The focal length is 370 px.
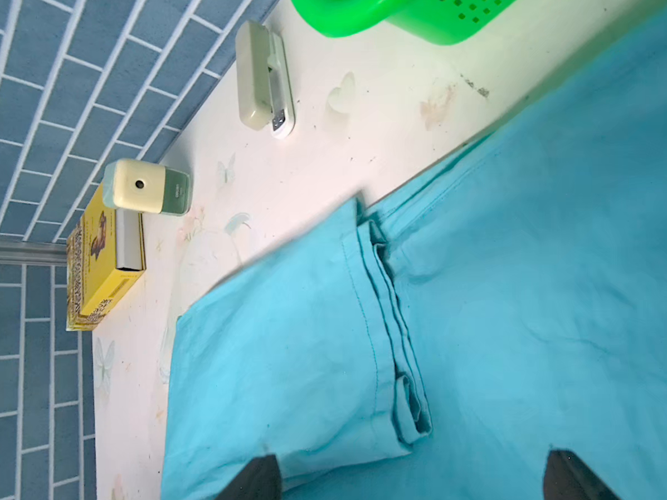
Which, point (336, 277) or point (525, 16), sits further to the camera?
point (336, 277)

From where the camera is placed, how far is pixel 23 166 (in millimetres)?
653

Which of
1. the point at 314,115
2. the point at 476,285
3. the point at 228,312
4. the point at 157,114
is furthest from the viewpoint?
the point at 157,114

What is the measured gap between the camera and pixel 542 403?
0.560ft

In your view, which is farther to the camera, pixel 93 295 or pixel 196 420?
pixel 93 295

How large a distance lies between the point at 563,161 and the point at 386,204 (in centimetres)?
12.5

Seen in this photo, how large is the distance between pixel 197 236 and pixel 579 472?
1.618 ft

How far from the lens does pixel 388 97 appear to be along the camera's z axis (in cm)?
28.5

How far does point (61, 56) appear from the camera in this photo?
0.495 meters

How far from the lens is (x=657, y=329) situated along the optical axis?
0.139 meters

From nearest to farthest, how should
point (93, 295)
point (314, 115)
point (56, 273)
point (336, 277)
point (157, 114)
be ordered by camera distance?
point (336, 277) < point (314, 115) < point (157, 114) < point (93, 295) < point (56, 273)

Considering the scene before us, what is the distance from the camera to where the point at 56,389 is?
0.795 metres

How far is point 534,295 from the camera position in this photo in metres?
0.178

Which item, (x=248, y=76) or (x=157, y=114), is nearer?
(x=248, y=76)

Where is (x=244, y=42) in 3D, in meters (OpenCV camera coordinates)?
(-0.080, -0.184, 0.378)

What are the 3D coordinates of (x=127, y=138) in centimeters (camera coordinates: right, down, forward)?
(-30.0, -15.6, 62.9)

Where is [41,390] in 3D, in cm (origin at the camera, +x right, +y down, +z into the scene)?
(-51.5, 23.7, 78.2)

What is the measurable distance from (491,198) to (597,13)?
0.105 meters

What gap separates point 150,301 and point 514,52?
57.4cm

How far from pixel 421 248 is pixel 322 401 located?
125mm

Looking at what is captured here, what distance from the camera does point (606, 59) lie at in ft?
0.545

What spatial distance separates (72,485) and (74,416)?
110 mm

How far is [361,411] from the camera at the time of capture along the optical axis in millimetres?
244
